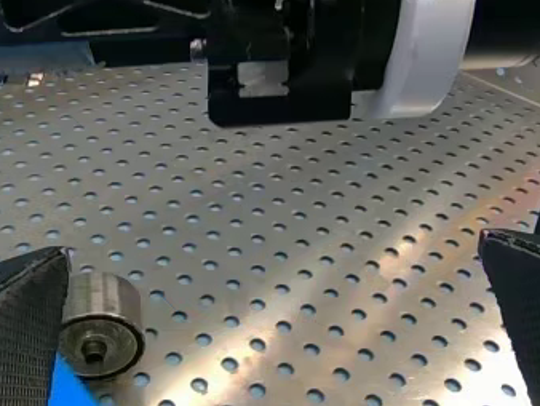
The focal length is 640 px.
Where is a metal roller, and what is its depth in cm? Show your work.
Pixel: (103, 328)
Edge pixels: (101, 274), (101, 378)
Apparent span = 378 - 274 = 104 px
True span ≈ 4.0 cm
Depth = focal length * true span / apparent span = 640 * 4.0 / 104 = 24.6 cm
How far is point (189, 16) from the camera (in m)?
0.101
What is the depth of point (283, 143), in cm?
40.3
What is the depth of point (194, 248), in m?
0.316
